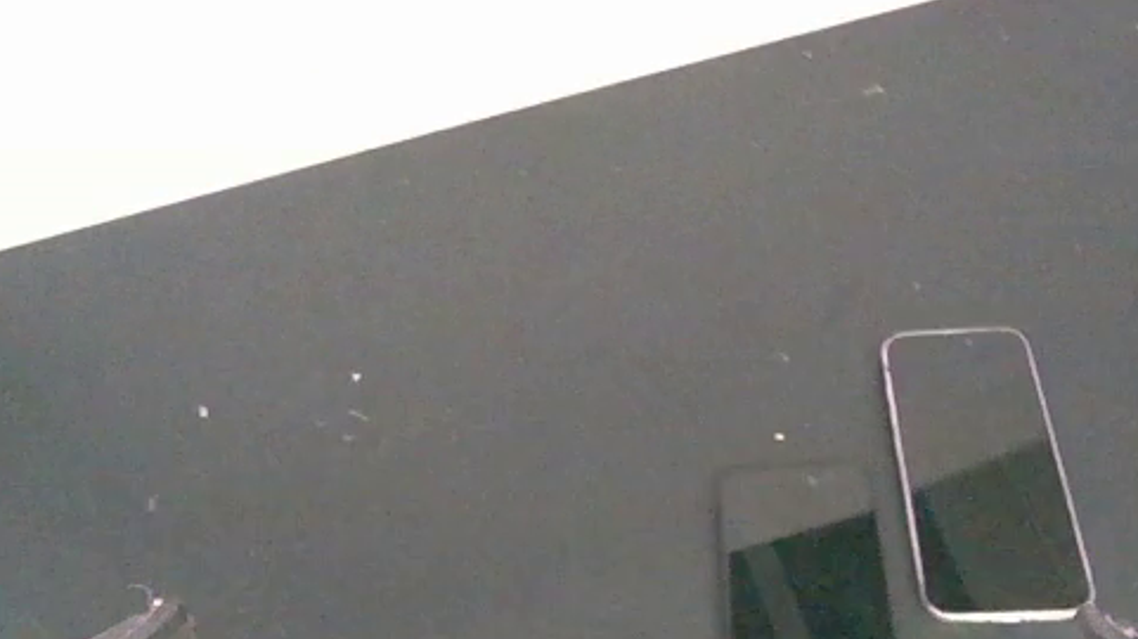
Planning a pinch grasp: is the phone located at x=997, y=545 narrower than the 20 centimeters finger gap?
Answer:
Yes.
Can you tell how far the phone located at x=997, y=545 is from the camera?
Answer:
40.6 centimeters.
